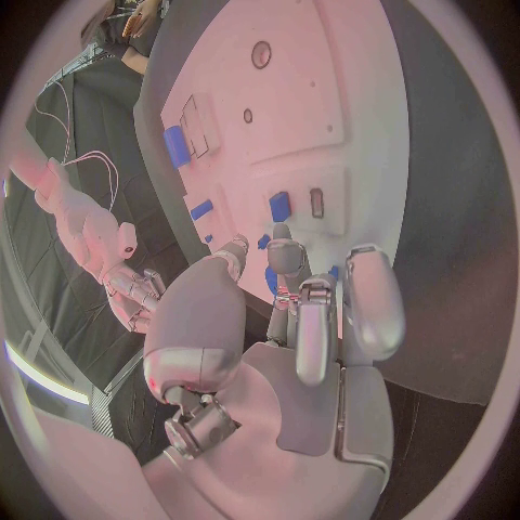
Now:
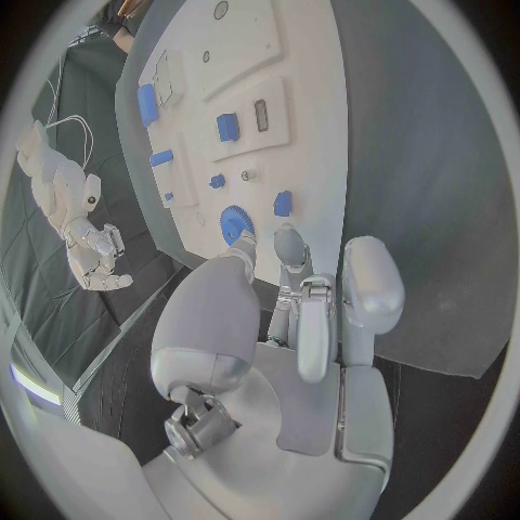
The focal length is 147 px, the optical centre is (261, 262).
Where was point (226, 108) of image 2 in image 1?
[277, 184]
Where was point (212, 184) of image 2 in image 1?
[260, 246]
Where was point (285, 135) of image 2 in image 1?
[341, 227]
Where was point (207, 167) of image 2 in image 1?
[253, 227]
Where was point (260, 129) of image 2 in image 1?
[314, 215]
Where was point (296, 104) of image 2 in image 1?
[353, 197]
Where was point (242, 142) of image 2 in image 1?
[293, 219]
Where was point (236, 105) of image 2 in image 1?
[288, 183]
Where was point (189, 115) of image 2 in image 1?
[229, 172]
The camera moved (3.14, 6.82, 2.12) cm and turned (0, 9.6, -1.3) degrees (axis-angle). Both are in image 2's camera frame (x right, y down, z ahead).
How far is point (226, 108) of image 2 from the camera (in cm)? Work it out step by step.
Same point in image 1: (277, 184)
Lens distortion: too large to triangulate
Estimated depth ≈ 12.7 cm
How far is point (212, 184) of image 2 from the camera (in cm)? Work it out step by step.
Same point in image 1: (260, 246)
Lens distortion: too large to triangulate
Estimated depth ≈ 18.7 cm
